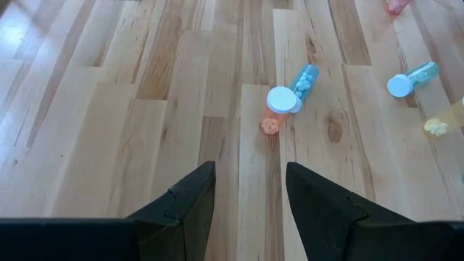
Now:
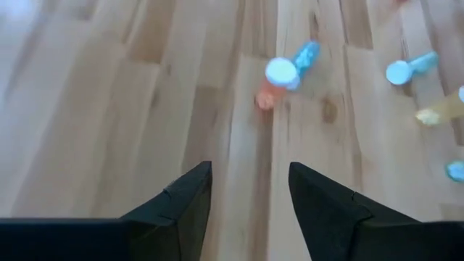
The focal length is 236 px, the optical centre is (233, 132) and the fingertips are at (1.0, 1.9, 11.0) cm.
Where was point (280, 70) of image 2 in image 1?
[281, 98]
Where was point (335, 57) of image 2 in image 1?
[334, 77]
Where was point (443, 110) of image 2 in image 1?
[450, 119]
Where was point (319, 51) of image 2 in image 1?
[318, 72]
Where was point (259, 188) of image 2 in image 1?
[272, 211]
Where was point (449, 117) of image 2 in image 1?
[457, 126]
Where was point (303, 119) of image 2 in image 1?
[308, 140]
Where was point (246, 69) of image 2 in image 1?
[248, 99]
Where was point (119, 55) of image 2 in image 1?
[129, 95]
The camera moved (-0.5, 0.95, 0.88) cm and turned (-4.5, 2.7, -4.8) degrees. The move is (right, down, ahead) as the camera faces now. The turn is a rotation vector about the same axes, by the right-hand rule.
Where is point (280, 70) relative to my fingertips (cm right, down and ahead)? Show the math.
Match in image 1: (281, 98)
Lens distortion: small
With the camera's turn undone = (281, 98) rotated by (4.5, -2.7, 4.8) degrees = (274, 83)
Parallax in y = 83 - 70 = 13 px
Pixels from centre = 83 - 132 = -49 px
Depth = (focal length × move down - pixels from centre × move ahead) / parallax = (236 × 0.95 - (-49) × 0.88) / 13 = (224.2 - (-43.12)) / 13 = 267.32 / 13 = 20.6 cm
Right of the camera = (x - centre x) × depth / focal length = (280 - 233) × 20.6 / 236 = 4.1 cm
Down from the camera = (y - centre y) × depth / focal length = (70 - 132) × 20.6 / 236 = -5.4 cm
From the fingertips = (right, down, depth) - fingertips = (4.1, -5.4, 20.6) - (1.0, 1.9, 11.0) = (3.1, -7.3, 9.6) cm
Is that point where the fingertips would close? no
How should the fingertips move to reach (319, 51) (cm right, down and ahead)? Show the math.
Match in image 1: (318, 72)
Lens distortion: small
With the camera's turn undone = (318, 72) rotated by (4.5, -2.7, 4.8) degrees = (313, 60)
Parallax in y = 60 - 51 = 9 px, too small to triangulate
Depth by eye ≈ 27.8 cm
Right of the camera ≈ 10.2 cm
Down from the camera ≈ -9.7 cm
From the fingertips = (right, down, depth) - fingertips = (10.2, -9.7, 27.8) - (1.0, 1.9, 11.0) = (9.2, -11.6, 16.8) cm
Is that point where the fingertips would close? no
